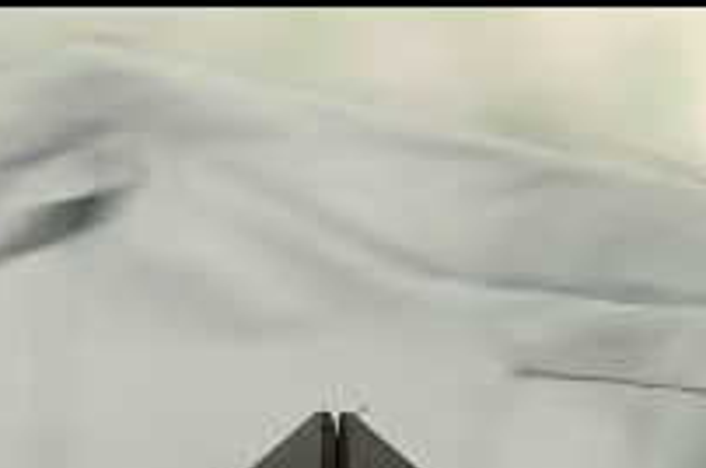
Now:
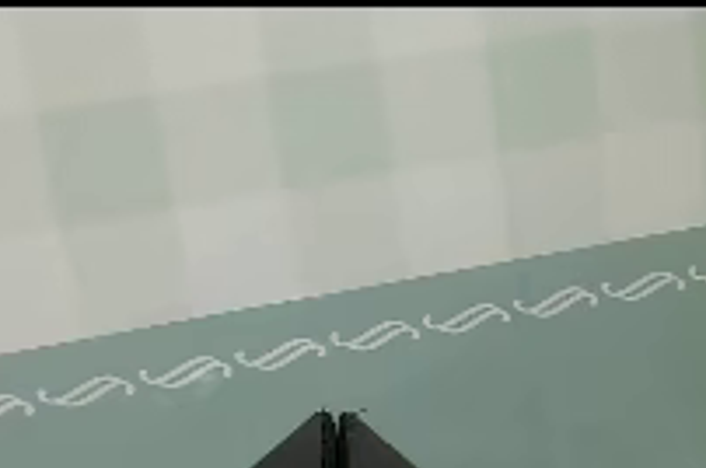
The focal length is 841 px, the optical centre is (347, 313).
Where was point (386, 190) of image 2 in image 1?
out of view
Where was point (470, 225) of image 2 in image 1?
out of view
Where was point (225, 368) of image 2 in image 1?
out of view
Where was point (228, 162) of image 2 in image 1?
out of view
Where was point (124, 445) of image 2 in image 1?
out of view
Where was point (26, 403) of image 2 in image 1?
out of view
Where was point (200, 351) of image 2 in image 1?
out of view
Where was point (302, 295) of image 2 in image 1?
out of view
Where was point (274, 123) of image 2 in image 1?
out of view
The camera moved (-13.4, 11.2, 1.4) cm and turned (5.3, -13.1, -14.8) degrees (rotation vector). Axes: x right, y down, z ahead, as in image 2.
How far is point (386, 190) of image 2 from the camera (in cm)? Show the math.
Same point in image 1: out of view, so can't triangulate
Depth ≈ 30.4 cm
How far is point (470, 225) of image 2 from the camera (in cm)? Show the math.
Same point in image 1: out of view, so can't triangulate
Depth ≈ 31.0 cm
